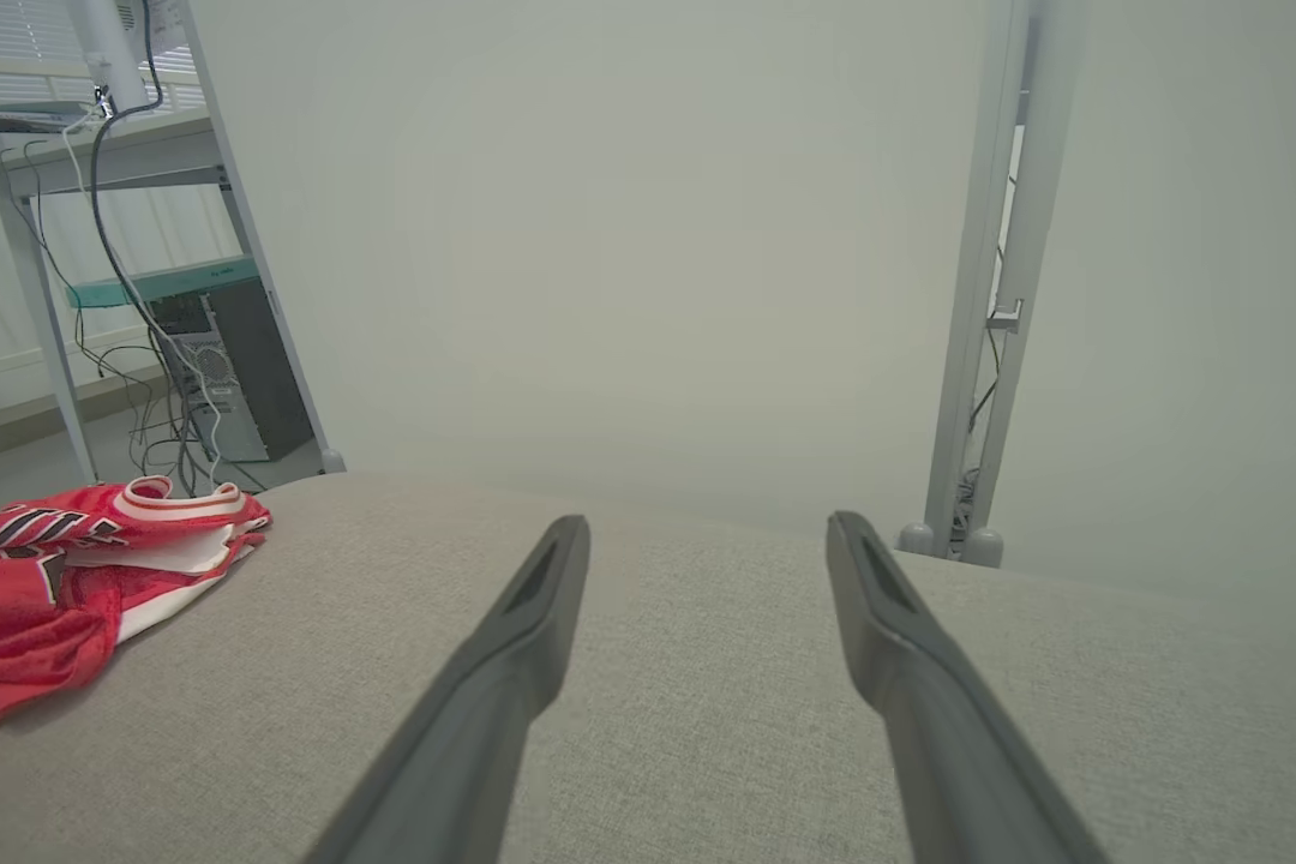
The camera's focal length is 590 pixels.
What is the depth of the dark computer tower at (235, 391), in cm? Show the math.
True size ≈ 44.9 cm
Edges: (201, 290), (259, 459)
Size in pixels = √((259 - 201)² + (459 - 290)²) = 179 px
Depth = focal length × true size / size in pixels = 590 × 44.9 / 179 = 148.0 cm
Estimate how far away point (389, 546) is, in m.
0.458
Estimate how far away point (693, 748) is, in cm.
27.3
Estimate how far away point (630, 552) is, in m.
0.439
